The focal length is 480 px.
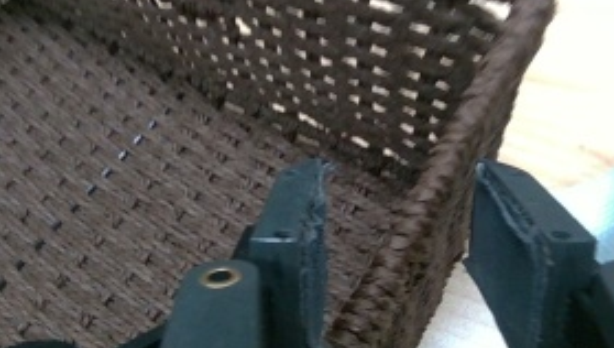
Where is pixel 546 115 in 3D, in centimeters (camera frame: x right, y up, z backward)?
(13.2, 3.2, -24.9)

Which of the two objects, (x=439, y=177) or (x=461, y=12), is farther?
(x=461, y=12)

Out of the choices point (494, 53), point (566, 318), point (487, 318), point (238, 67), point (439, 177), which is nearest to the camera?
point (566, 318)

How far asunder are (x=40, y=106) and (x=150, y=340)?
0.904 ft

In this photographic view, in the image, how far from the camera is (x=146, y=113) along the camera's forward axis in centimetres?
28.3

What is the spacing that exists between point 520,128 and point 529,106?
0.055 ft

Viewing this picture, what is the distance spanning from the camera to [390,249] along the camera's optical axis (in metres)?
0.110

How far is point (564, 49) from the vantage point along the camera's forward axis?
0.893 ft

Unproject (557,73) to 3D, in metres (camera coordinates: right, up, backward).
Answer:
(0.146, 0.058, -0.263)

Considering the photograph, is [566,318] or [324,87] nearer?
[566,318]

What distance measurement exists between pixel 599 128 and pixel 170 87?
0.242m

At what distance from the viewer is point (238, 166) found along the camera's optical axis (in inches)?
9.95

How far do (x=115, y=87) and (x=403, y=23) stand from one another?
0.199m

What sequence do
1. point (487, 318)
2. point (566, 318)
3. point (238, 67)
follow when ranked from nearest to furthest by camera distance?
point (566, 318), point (487, 318), point (238, 67)

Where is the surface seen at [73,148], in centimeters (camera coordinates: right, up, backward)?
(-12.8, 1.4, -27.8)

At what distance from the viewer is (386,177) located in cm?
23.3

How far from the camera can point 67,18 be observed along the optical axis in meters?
0.331

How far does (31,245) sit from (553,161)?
0.264 m

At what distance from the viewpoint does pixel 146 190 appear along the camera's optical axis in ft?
0.836

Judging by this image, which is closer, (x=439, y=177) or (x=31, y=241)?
(x=439, y=177)

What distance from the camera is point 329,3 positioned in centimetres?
18.0

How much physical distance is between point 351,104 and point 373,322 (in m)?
0.130

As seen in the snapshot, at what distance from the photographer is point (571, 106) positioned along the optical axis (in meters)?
0.249
